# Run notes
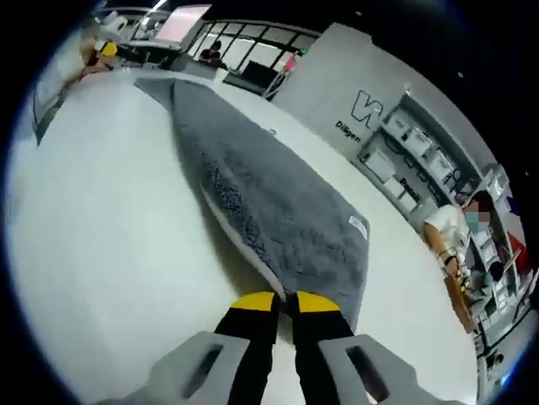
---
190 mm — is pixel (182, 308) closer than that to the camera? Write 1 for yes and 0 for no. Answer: 1
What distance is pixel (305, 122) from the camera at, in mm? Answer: Looks like 2614 mm.
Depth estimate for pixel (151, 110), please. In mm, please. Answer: The camera is 229 mm from pixel (151, 110).
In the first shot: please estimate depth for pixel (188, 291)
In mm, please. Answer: Around 99 mm.
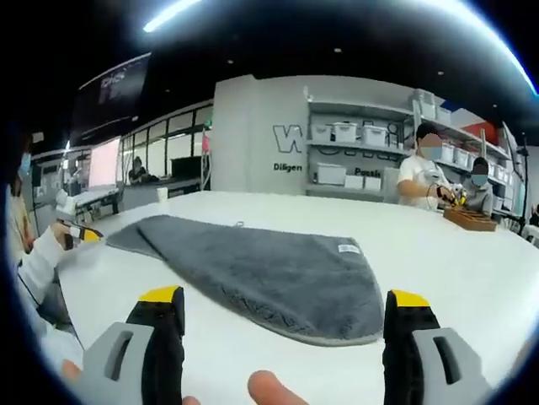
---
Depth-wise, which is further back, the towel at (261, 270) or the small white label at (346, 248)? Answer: The small white label is further away.
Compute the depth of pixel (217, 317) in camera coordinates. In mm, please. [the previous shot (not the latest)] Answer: I'd estimate 96 mm.
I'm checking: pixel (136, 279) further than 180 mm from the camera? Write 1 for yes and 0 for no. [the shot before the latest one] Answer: 0
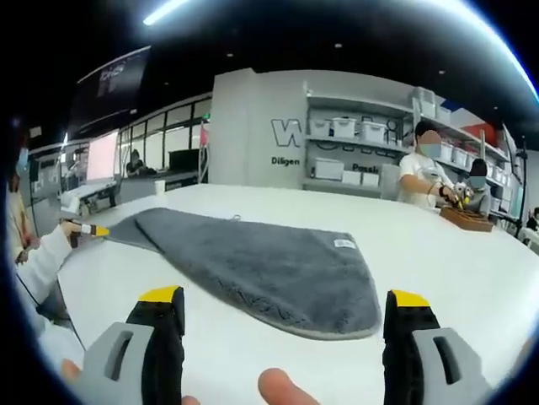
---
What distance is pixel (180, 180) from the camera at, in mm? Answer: Maybe 2582 mm.
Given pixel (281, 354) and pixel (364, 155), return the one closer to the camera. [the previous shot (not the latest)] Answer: I'd say pixel (281, 354).
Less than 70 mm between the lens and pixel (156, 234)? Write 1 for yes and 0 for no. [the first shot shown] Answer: 0
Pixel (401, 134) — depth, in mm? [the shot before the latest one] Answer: Maybe 2167 mm.
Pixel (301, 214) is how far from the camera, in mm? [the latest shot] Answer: 638 mm, roughly.
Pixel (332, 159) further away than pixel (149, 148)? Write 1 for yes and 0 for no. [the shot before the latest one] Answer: 0
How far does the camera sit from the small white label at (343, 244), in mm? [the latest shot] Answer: Close to 401 mm.
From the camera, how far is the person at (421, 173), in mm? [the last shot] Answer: Roughly 968 mm.
